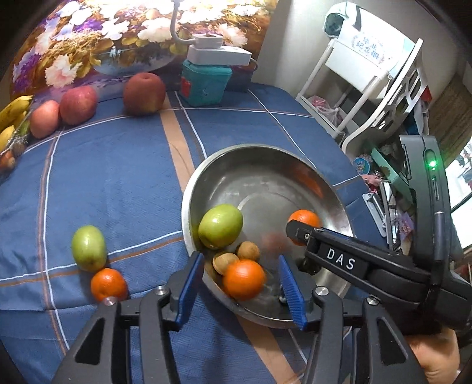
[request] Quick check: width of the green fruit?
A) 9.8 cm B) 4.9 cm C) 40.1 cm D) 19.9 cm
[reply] B
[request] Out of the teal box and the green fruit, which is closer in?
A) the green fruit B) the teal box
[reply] A
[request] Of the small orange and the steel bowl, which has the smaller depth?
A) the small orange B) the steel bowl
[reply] A
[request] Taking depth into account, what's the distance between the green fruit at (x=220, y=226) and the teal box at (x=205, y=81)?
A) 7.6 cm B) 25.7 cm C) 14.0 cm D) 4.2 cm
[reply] B
